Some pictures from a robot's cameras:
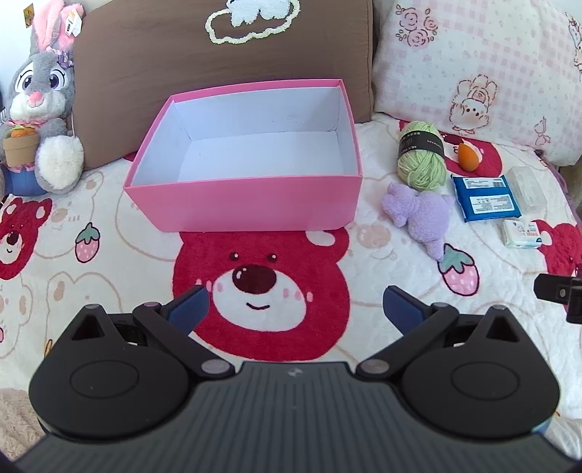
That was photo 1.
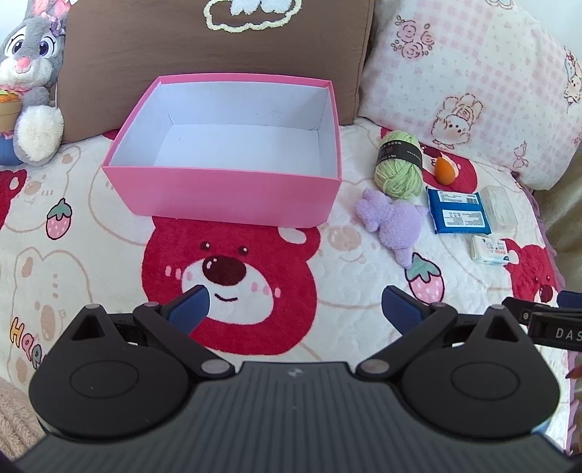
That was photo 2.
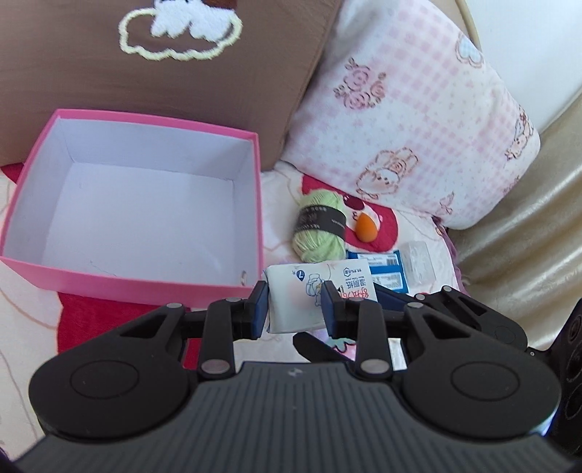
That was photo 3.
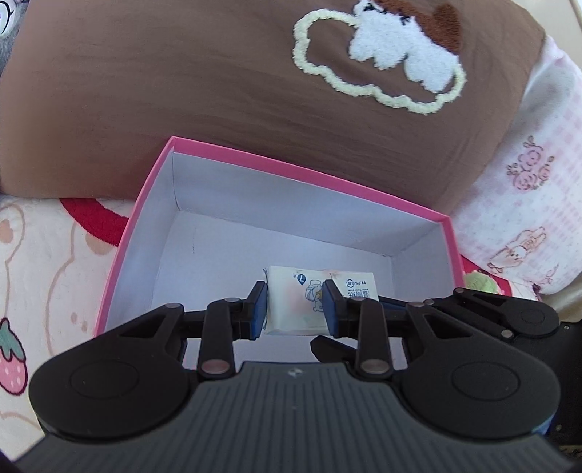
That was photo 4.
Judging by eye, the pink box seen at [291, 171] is 222 millimetres from the camera.
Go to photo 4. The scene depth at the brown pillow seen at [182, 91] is 182 millimetres.
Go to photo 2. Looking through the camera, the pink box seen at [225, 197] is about 306 millimetres away.
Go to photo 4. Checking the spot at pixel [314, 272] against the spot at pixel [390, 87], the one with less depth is the spot at pixel [314, 272].
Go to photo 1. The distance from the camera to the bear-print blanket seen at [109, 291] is 318 millimetres.
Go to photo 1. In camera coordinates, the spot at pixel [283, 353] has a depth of 276 millimetres.
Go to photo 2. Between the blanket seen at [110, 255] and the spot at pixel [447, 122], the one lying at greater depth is the spot at pixel [447, 122].
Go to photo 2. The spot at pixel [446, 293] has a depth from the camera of 335 millimetres.
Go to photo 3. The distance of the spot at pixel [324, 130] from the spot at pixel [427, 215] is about 366 millimetres.
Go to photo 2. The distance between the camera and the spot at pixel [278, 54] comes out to 359 millimetres.
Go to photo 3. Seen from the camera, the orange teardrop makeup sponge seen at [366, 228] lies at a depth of 471 millimetres.
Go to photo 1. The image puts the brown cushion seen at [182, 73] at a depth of 373 millimetres.
